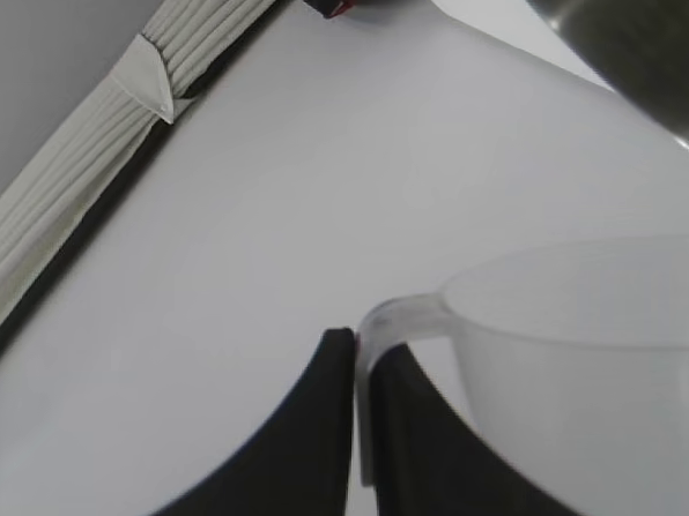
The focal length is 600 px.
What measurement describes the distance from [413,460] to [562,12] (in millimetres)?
157

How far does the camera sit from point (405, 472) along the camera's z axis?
0.242 ft

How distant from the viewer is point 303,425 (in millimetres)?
85

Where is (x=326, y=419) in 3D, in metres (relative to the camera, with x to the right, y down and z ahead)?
(-0.003, 0.023, 0.087)

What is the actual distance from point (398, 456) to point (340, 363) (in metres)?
0.03

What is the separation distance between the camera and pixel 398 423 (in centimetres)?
8.6

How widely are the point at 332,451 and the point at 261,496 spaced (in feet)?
0.05

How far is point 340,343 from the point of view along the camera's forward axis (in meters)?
0.11

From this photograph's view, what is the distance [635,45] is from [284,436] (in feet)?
0.54

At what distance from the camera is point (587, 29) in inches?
7.13

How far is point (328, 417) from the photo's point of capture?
8.8 centimetres

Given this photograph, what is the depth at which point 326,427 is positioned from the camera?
85 millimetres

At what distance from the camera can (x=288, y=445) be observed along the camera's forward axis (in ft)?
0.26

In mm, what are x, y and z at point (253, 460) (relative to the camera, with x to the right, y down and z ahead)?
(-11, 25, 76)

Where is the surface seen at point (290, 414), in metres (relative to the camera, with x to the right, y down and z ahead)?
(-0.008, 0.023, 0.089)

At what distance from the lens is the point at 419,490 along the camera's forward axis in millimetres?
69
